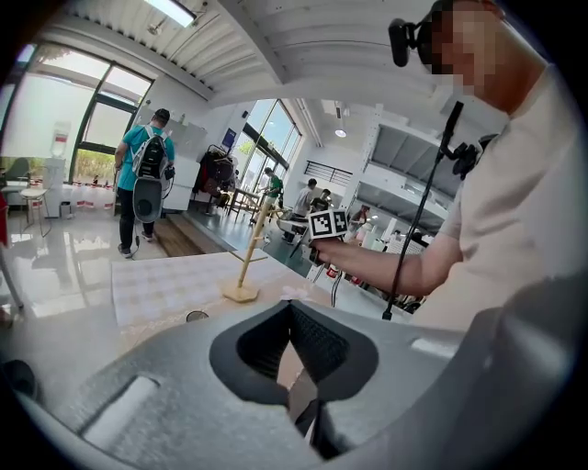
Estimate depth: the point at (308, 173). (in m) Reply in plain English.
6.14 meters, roughly.
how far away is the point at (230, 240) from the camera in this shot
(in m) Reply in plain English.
Depth: 2.10 meters.
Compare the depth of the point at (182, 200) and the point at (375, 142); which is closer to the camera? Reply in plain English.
The point at (375, 142) is closer.
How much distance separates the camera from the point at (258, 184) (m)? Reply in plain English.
5.09 meters, roughly.
